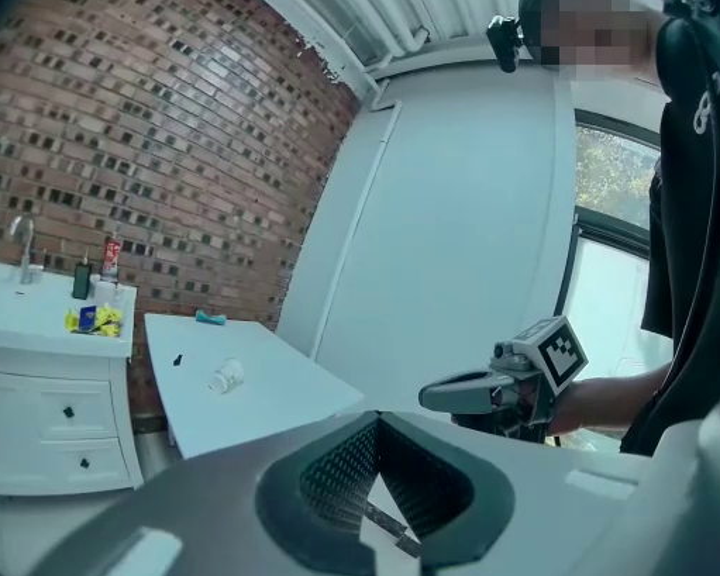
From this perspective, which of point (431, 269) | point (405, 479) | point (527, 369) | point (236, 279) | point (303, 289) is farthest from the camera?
point (303, 289)

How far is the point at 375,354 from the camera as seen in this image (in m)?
0.943

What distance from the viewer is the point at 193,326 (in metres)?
0.797

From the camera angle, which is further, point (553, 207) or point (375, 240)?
point (375, 240)

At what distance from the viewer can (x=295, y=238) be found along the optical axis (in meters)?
1.346

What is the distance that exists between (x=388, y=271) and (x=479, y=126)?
35.52 inches

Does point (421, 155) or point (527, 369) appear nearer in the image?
point (527, 369)

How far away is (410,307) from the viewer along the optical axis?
35.22 inches

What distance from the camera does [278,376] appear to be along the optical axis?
682 millimetres

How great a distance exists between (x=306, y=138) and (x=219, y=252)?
33.53 inches

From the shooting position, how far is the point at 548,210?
634mm

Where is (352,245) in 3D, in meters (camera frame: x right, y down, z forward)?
(-0.039, -0.228, 1.145)

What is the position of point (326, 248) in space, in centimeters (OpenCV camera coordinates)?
(-20.1, -23.5, 126.3)

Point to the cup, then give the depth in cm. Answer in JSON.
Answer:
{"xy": [227, 375], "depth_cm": 49.4}

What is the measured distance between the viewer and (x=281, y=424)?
1.493 feet

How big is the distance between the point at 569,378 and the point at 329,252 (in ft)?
3.941

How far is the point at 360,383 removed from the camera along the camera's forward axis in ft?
3.140

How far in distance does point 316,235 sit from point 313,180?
369 millimetres
